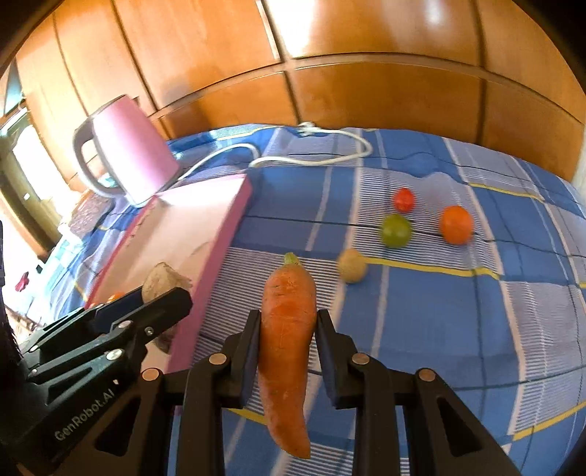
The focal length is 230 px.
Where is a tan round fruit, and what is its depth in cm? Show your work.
Position in the image: (352, 266)
Edges: (347, 249), (357, 281)
Span in the image = √((357 - 347)² + (281 - 249)²) = 34 px
Actual span ≈ 2.9 cm
Depth = focal length × actual span / span in the image = 230 × 2.9 / 34 = 19.6 cm
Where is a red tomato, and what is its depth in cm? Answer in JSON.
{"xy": [403, 200], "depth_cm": 21.8}
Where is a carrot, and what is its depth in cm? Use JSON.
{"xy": [289, 308], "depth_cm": 10.5}
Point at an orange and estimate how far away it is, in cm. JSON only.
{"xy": [456, 223], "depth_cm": 17.0}
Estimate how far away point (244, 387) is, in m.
0.069
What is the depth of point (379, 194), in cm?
25.3
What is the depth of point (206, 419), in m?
0.048
